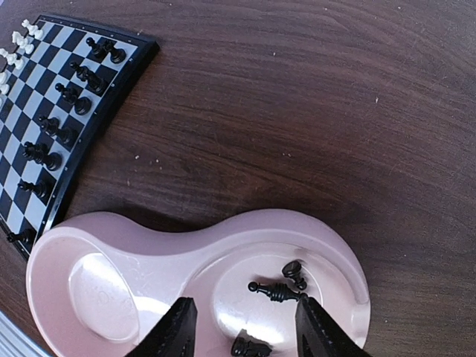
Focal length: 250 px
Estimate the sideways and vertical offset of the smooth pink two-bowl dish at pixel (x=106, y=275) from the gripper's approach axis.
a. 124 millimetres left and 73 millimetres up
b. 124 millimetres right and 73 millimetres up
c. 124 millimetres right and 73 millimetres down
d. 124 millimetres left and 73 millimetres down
d

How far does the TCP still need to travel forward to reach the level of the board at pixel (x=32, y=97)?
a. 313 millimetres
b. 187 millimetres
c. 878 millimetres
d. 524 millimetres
b

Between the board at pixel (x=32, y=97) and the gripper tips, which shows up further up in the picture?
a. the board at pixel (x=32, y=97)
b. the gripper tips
a

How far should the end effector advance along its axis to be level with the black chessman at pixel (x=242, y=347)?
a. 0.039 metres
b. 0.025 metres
a

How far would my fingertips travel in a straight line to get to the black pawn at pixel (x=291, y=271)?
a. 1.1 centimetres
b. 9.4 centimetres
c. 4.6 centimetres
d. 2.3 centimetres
b

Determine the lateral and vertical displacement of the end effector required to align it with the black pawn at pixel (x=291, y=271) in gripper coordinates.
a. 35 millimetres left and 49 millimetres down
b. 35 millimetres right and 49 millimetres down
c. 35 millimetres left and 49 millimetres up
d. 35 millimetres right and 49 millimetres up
b

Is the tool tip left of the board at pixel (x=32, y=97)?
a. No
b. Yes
a

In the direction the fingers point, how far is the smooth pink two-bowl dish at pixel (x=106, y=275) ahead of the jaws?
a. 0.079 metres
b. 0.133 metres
a

